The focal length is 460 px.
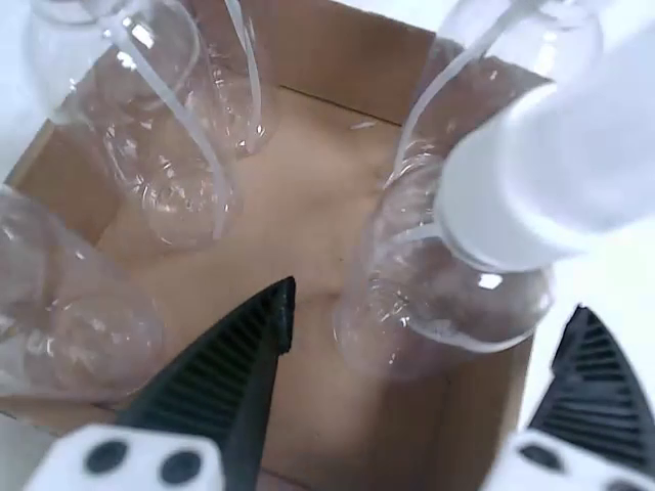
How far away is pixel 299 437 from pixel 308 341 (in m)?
0.033

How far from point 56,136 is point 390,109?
0.129m

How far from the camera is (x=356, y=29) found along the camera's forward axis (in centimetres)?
17.5

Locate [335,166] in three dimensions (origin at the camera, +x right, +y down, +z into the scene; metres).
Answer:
(-0.002, -0.035, 0.204)

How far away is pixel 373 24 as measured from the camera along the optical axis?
0.172 m

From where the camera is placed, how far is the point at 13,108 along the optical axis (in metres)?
0.210

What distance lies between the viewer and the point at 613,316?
18.4 centimetres

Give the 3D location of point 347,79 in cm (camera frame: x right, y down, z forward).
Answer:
(0.4, -7.2, 19.8)

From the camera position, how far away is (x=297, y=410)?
163mm

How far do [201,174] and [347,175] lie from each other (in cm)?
6.2

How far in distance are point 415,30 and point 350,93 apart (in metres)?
0.042

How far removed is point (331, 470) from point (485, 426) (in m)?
0.060

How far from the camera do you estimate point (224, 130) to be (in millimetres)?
196

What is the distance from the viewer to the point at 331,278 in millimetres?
183

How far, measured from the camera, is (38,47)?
8.85 inches

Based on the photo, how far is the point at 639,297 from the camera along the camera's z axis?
0.188m

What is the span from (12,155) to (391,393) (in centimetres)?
18.8

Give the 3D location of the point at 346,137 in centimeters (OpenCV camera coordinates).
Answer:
(0.3, -4.9, 21.0)
